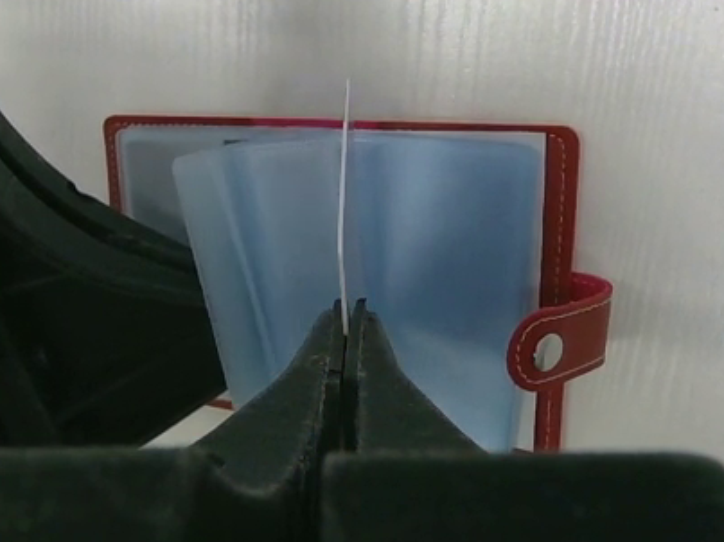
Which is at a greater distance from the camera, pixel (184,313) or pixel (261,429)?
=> Pixel (184,313) is deeper.
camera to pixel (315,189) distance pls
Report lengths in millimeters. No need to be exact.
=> Roughly 195 mm from the viewpoint.
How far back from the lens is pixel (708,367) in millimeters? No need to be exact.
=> It's 194 mm away.
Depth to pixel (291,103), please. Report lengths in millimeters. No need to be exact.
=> It's about 220 mm away.
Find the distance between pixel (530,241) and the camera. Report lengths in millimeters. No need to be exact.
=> Maybe 196 mm.
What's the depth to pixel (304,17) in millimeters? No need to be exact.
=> About 212 mm from the camera.
